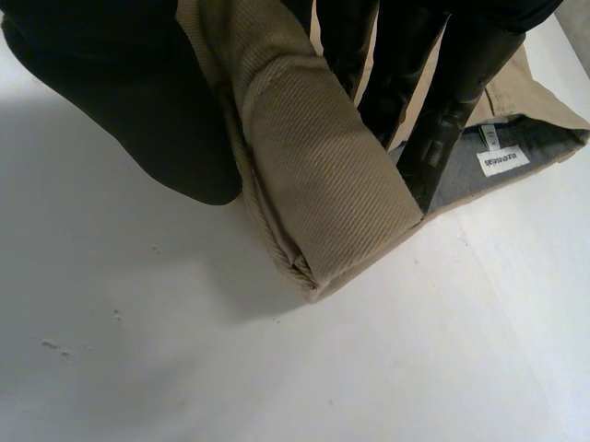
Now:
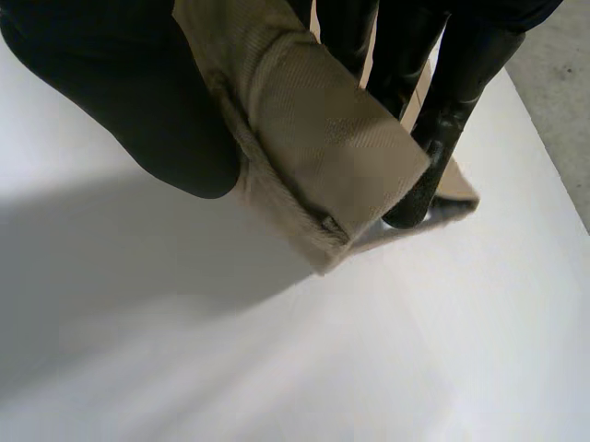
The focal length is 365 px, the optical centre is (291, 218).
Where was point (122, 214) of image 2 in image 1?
[118, 188]
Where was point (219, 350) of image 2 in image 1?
[274, 406]
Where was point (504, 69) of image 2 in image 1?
[567, 39]
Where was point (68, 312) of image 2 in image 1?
[21, 356]
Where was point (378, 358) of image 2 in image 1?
[484, 400]
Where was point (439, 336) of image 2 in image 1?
[548, 363]
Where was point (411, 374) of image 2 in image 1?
[524, 419]
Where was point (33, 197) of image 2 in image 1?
out of view
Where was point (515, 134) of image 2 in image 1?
[587, 112]
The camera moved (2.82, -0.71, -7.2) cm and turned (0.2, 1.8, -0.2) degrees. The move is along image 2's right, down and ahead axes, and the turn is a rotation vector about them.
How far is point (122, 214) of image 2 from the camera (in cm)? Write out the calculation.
Same point in image 1: (118, 188)
Lens distortion: small
With the camera's turn undone = (118, 188) rotated by (-0.2, -1.8, 0.2) degrees = (104, 188)
Disparity in y = 188 - 214 = -26 px
Pixels from centre = 188 - 218 = -30 px
Depth = (focal length * move down - pixels from centre * move ahead) / disparity = (365 * (-0.71) - (-30) * (-7.2)) / (-26) = (-259.15 - 216) / (-26) = -475.15 / (-26) = 18.3 cm
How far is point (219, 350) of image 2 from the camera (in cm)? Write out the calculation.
Same point in image 1: (274, 406)
Lens distortion: small
With the camera's turn undone = (274, 406) rotated by (-0.2, -1.8, 0.2) degrees = (262, 408)
Disparity in y = 408 - 350 = 58 px
Pixels from centre = 408 - 218 = 190 px
Depth = (focal length * move down - pixels from centre * move ahead) / disparity = (365 * (-0.71) - 190 * (-7.2)) / 58 = (-259.15 - (-1368)) / 58 = 1108.85 / 58 = 19.1 cm
